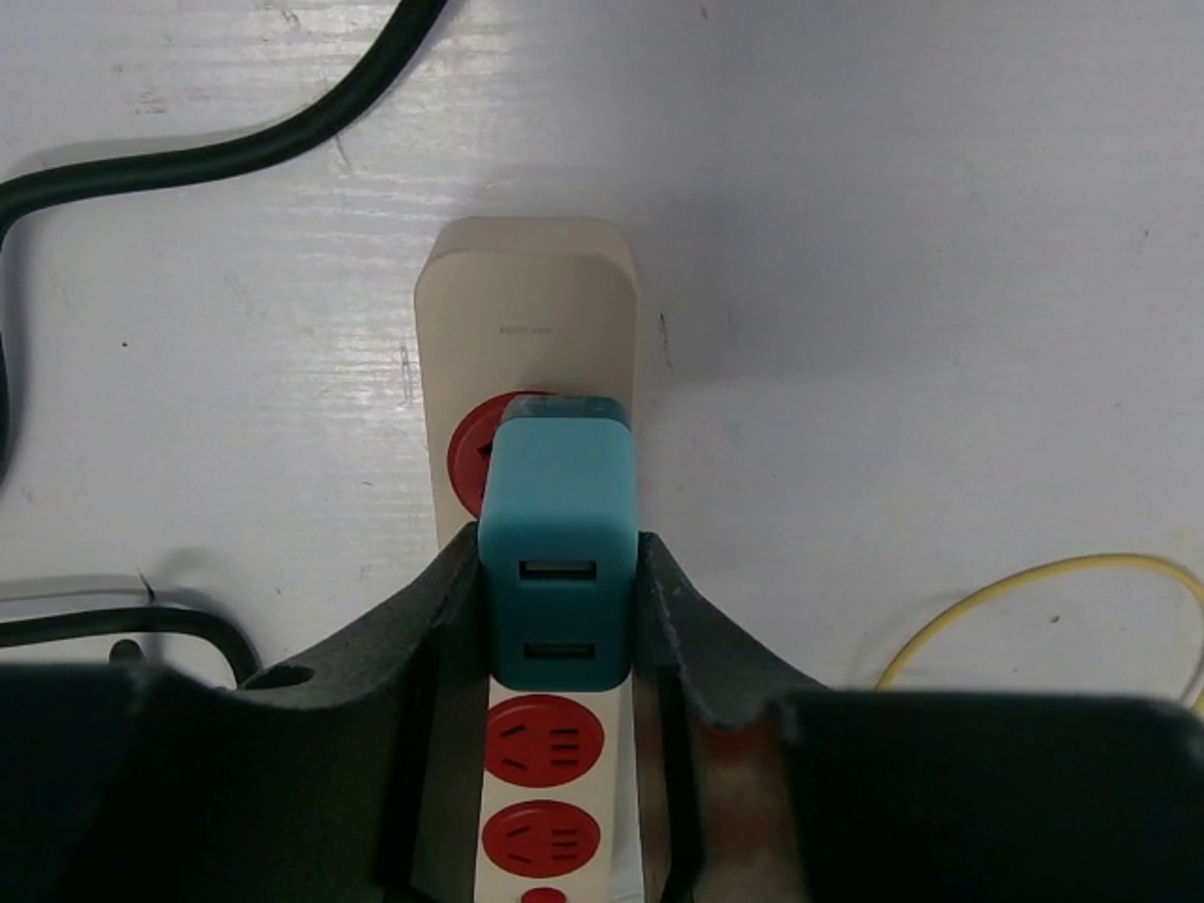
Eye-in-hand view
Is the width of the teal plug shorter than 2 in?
yep
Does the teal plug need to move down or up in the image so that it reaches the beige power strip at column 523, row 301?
up
